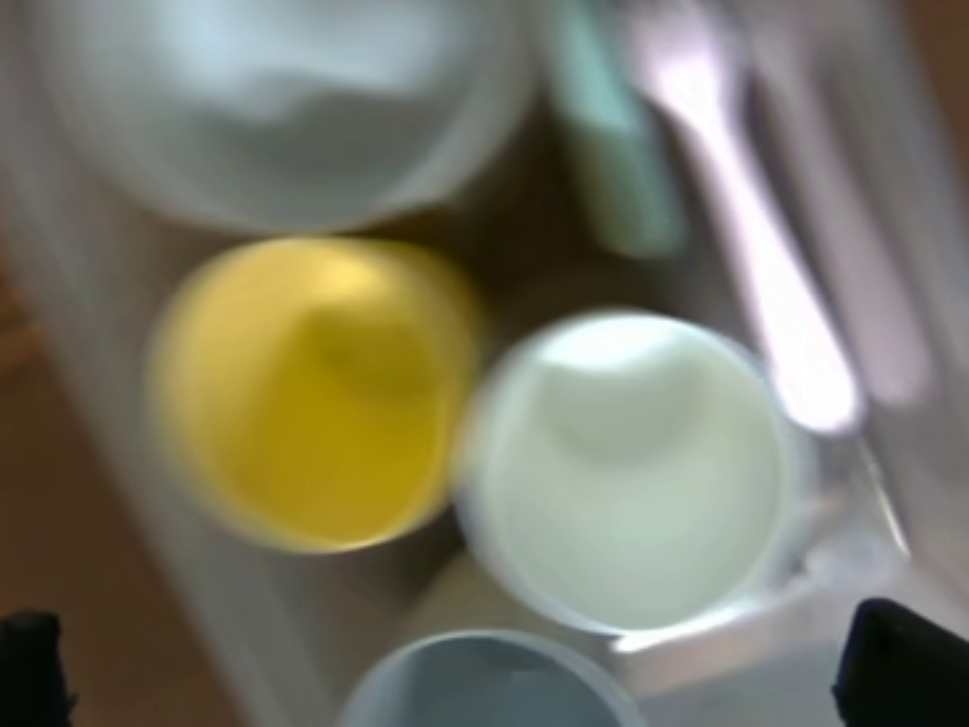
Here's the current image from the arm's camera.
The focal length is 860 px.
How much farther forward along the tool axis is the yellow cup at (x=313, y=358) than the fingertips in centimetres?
16.9 cm
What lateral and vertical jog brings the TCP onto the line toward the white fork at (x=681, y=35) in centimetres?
right by 7.5 cm; up by 4.4 cm
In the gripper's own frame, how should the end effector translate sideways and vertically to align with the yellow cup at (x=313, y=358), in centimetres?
left by 3.7 cm; down by 4.9 cm
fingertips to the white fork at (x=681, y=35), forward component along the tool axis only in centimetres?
20.0 cm
